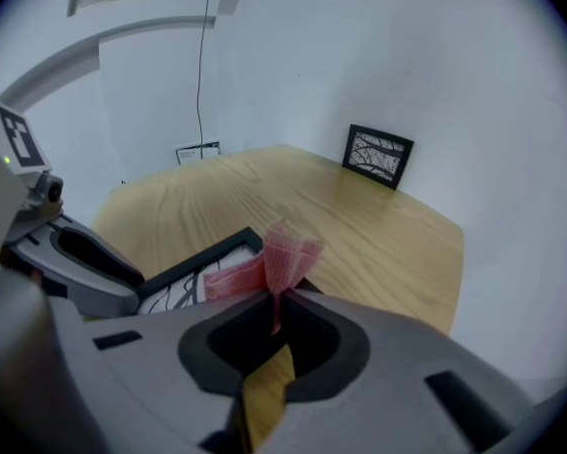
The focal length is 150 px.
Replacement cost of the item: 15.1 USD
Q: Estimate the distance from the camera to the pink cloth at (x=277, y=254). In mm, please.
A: It's 104 millimetres away.
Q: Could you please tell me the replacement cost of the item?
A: The replacement cost of the item is 15.1 USD.
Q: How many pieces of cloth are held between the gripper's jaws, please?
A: One
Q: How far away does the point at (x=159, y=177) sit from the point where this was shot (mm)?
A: Roughly 303 millimetres from the viewpoint.
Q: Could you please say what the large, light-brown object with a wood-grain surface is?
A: A wooden table
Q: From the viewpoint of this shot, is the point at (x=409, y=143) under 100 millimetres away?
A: no
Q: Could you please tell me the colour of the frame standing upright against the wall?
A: Black
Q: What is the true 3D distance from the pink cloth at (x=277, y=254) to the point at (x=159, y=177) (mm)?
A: It comes to 394 millimetres.
